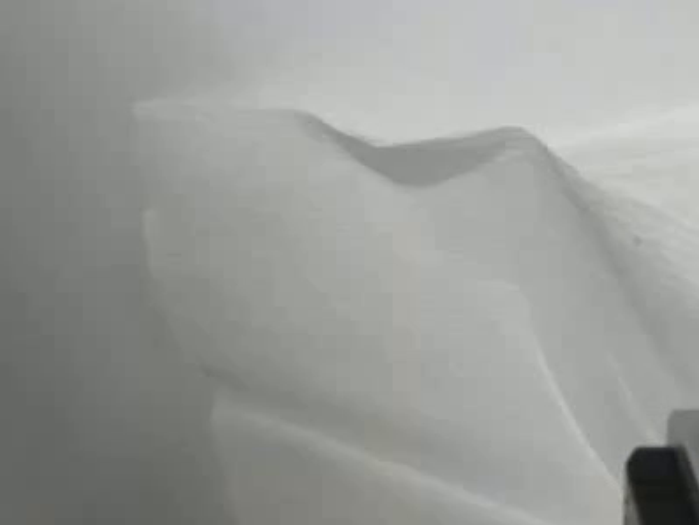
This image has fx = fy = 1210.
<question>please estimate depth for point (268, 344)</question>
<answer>12 inches.</answer>
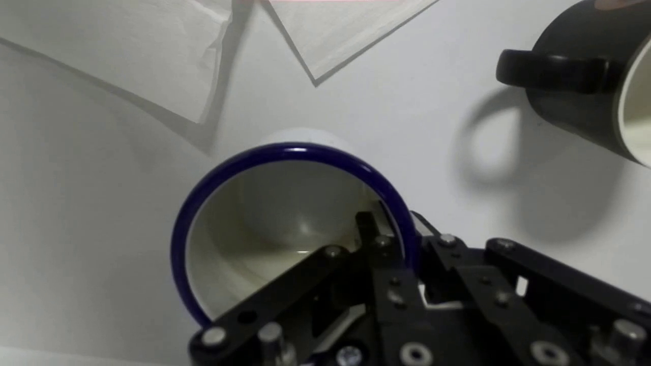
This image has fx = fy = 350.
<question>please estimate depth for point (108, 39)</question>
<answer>9 inches.</answer>
